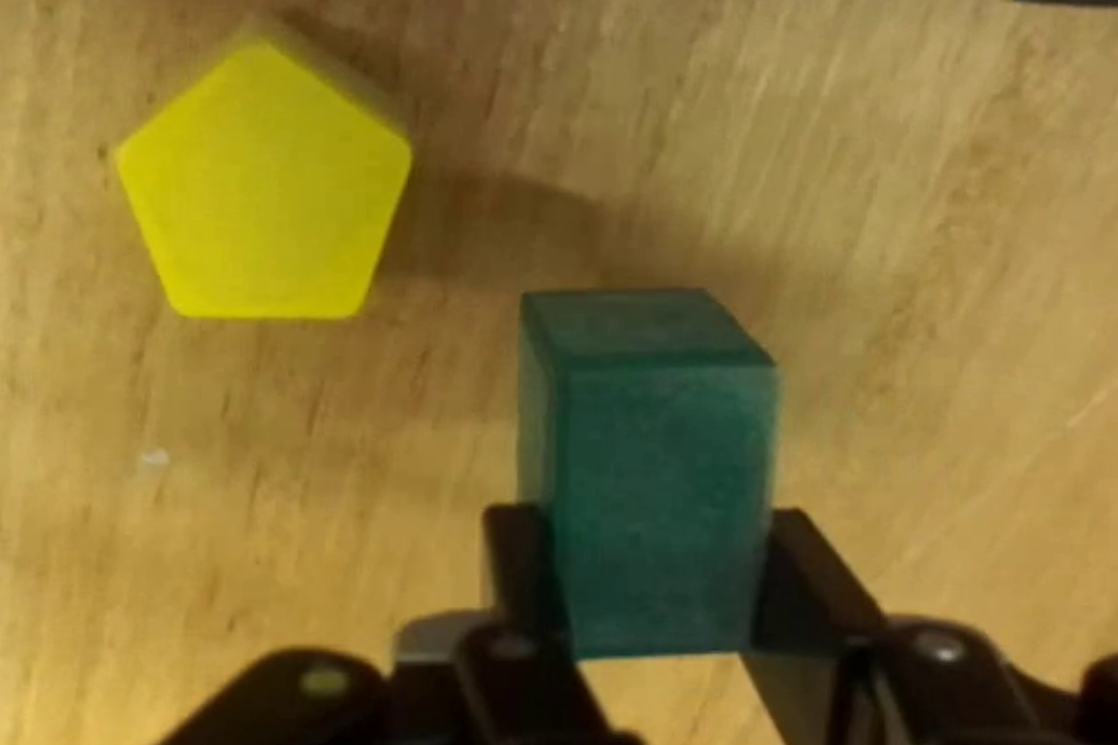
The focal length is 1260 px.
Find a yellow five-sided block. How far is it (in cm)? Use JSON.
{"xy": [262, 178], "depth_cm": 17.0}
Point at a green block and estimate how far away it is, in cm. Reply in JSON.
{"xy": [663, 482], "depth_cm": 15.9}
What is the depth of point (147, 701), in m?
0.254
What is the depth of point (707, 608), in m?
0.164
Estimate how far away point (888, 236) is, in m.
0.222
